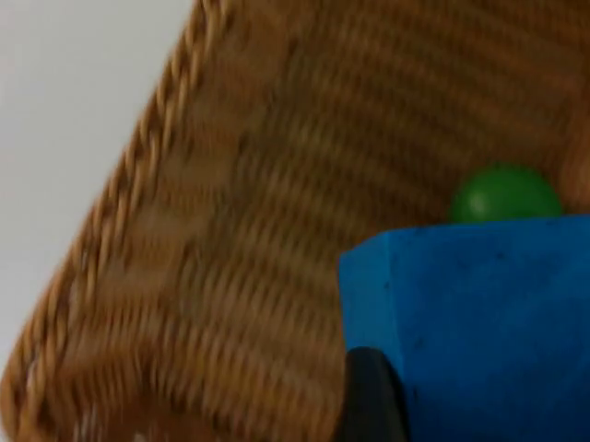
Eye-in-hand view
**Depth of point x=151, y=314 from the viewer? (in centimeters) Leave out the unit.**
22.6

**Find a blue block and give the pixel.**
x=480, y=322

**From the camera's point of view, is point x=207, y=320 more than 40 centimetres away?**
No

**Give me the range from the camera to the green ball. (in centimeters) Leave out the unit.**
22.1

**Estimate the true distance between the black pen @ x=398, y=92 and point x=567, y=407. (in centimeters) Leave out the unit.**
Not in this picture

